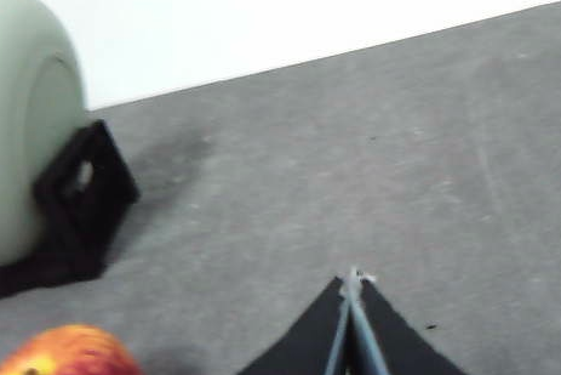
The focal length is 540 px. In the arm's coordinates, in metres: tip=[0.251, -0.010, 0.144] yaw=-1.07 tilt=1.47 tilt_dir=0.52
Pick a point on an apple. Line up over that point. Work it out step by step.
Apple: pixel (70, 361)
Spot straight below the gripper: below the image
Error right in the image: about -0.136 m
Error up in the image: about 0.068 m
Image right, in the arm's axes = (cos(yaw), sin(yaw)) = (cos(-1.07), sin(-1.07)) = (0.480, -0.877)
Image up, in the arm's axes = (-sin(yaw), cos(yaw)) = (0.877, 0.480)
Move = error right * image right + error up * image up = -0.136 * (0.480, -0.877) + 0.068 * (0.877, 0.480) = (-0.006, 0.152) m
Target = tip + move = (0.251, -0.010) + (-0.006, 0.152) = (0.245, 0.142) m
Length of the move = sqrt((-0.006)^2 + 0.152^2) = 0.152 m
Lined up before moving (within 0.02 m)? 0.152 >= 0.02, so no
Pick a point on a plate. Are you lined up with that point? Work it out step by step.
Plate: pixel (22, 84)
Spot straight below the gripper: below the image
Error right in the image: about -0.205 m
Error up in the image: about 0.225 m
Image right, in the arm's axes = (cos(yaw), sin(yaw)) = (cos(-1.07), sin(-1.07)) = (0.480, -0.877)
Image up, in the arm's axes = (-sin(yaw), cos(yaw)) = (0.877, 0.480)
Move = error right * image right + error up * image up = -0.205 * (0.480, -0.877) + 0.225 * (0.877, 0.480) = (0.099, 0.288) m
Target = tip + move = (0.251, -0.010) + (0.099, 0.288) = (0.350, 0.278) m
Length of the move = sqrt(0.099^2 + 0.288^2) = 0.305 m
Lined up (within 0.02 m)? 0.305 >= 0.02, so no
